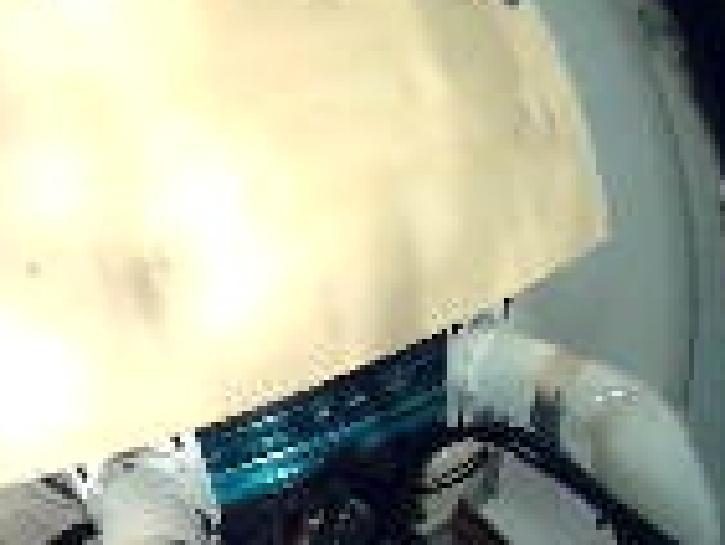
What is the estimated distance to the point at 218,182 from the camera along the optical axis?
1.021ft

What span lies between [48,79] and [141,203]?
0.129 m

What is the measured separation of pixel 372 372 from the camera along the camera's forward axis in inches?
18.80

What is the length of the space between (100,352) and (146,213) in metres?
0.121

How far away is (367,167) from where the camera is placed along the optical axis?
39.4 centimetres

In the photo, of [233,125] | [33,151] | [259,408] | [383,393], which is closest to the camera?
[33,151]

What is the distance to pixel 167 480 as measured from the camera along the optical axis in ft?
1.050

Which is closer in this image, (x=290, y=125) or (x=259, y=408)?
(x=290, y=125)

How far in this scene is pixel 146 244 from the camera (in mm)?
277

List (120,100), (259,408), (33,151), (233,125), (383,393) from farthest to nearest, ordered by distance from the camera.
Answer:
1. (383,393)
2. (259,408)
3. (233,125)
4. (120,100)
5. (33,151)

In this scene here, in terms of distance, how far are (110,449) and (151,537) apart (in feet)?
0.295

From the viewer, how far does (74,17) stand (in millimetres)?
243

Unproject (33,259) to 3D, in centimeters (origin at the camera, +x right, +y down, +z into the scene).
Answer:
(-23.5, -2.3, 22.3)

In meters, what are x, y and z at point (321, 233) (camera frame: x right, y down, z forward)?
(-0.035, -0.033, 0.367)

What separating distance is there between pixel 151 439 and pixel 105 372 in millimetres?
78

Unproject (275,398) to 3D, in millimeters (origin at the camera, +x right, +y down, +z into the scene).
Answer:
(-72, 113, 350)

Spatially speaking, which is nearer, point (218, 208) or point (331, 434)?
point (218, 208)

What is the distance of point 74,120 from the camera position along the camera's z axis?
9.55 inches

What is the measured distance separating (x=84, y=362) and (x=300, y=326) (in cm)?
19.3

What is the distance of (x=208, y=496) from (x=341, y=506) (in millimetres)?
207

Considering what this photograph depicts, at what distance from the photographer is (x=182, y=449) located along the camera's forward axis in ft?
1.114

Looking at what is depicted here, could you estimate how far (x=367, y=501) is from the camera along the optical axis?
51.3 cm

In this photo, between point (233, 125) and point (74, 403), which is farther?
point (233, 125)
